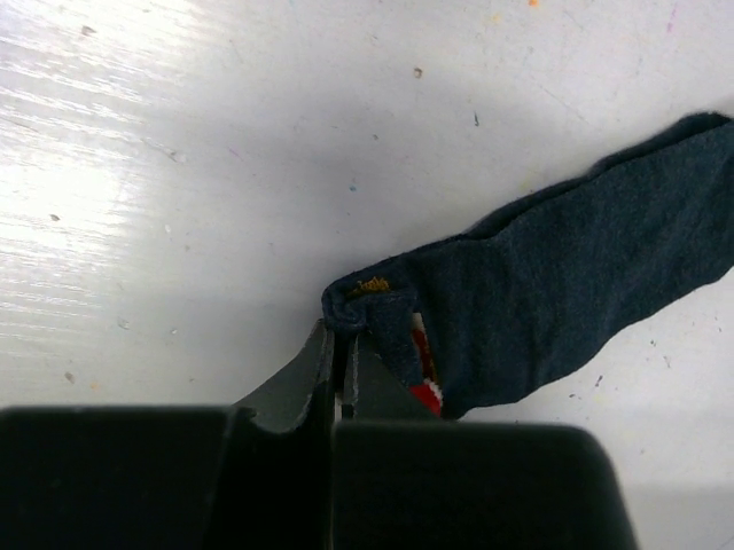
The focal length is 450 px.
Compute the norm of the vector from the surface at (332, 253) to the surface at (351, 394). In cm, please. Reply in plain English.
7.0 centimetres
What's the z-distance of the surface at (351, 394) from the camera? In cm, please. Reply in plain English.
8.8 centimetres from the camera.
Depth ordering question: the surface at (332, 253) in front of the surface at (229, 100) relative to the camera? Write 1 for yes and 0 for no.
0
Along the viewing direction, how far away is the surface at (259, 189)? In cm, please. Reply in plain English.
13.5 centimetres.
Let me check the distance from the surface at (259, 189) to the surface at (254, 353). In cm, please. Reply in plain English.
Best guess: 5.7 centimetres.
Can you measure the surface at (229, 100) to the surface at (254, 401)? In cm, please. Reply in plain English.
approx 8.5 centimetres
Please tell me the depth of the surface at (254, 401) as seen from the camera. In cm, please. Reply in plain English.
Around 8.1 centimetres.
